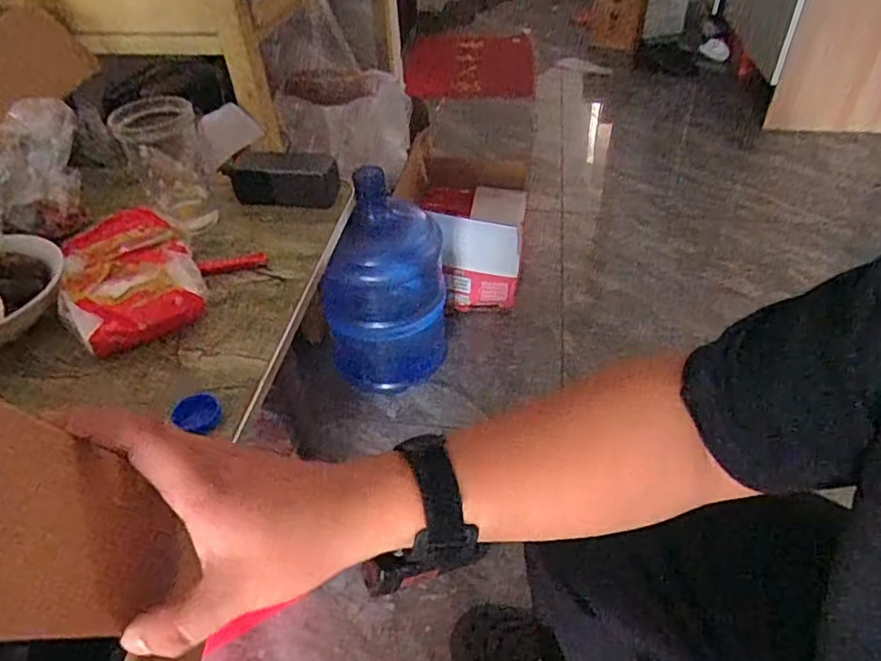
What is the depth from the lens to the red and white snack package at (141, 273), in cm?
63.5
